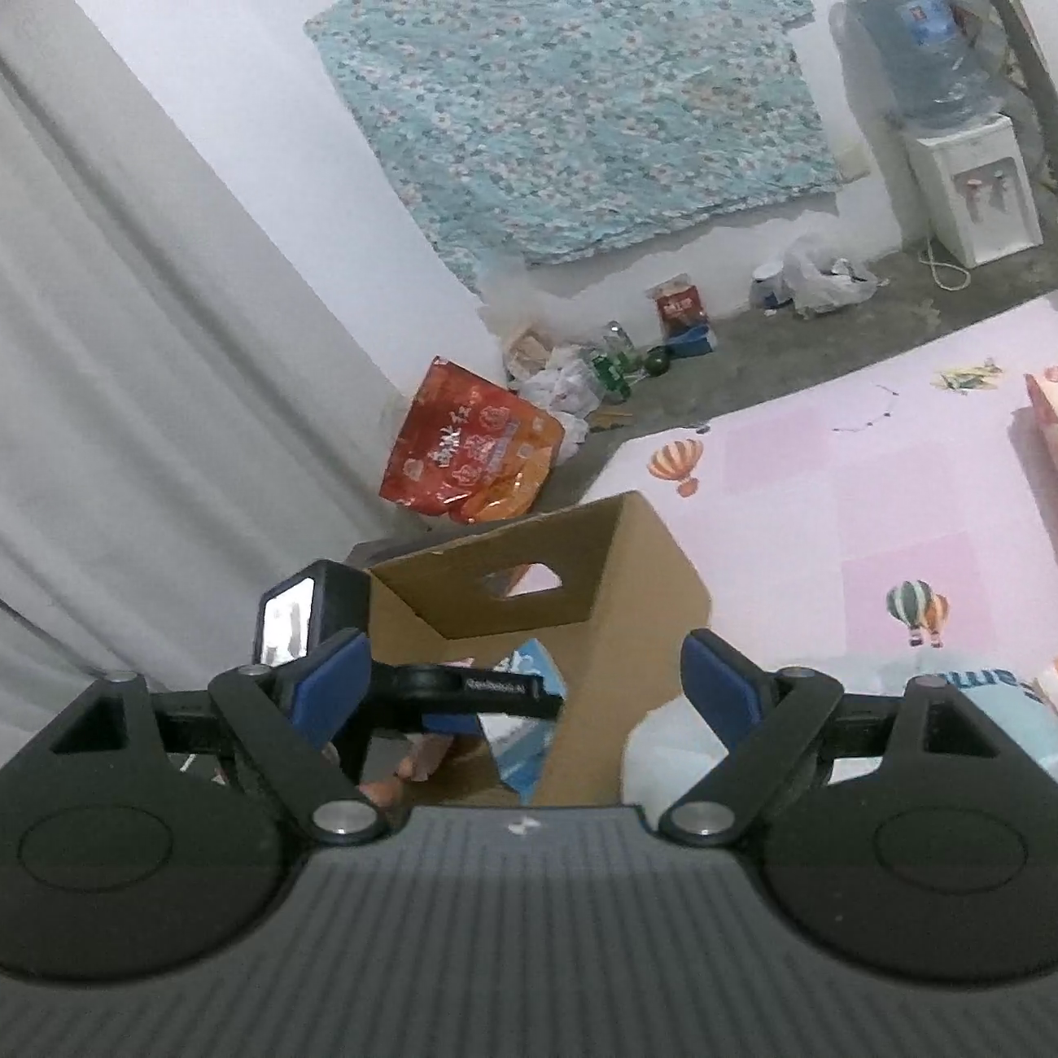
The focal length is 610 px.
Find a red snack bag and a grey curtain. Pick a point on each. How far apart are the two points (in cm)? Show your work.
Red snack bag: at (466, 464), depth: about 173.7 cm
Grey curtain: at (67, 366), depth: about 125.7 cm
Difference in the image plane: about 109.0 cm
Depth difference = 173.7 - 125.7 = 48.0 cm
Distance = sqrt(difference in the image plane^2 + depth difference^2) = sqrt(109.0^2 + 48.0^2) = 119.1 cm
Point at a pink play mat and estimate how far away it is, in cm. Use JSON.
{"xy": [841, 487], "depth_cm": 43.4}
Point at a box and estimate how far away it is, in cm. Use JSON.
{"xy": [620, 602], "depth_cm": 32.4}
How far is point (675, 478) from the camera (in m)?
0.580
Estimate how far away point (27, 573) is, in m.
1.109
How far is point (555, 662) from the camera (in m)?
0.476
